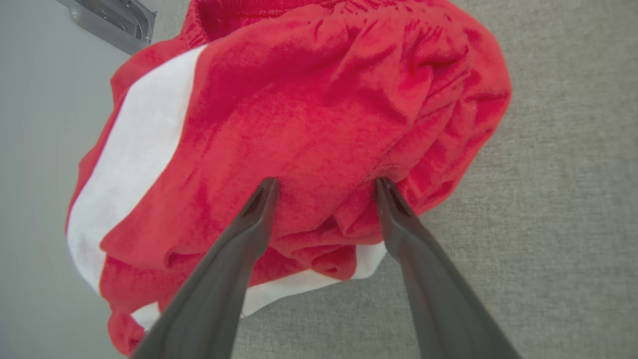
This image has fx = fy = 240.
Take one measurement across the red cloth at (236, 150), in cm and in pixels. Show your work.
True size ≈ 20.2 cm
Edges: (70, 208), (503, 59)
Size in the image = √((503 − 70)² + (208 − 59)²) = 458 px
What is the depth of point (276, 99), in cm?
9.6
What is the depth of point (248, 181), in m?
0.100
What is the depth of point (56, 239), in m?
0.354
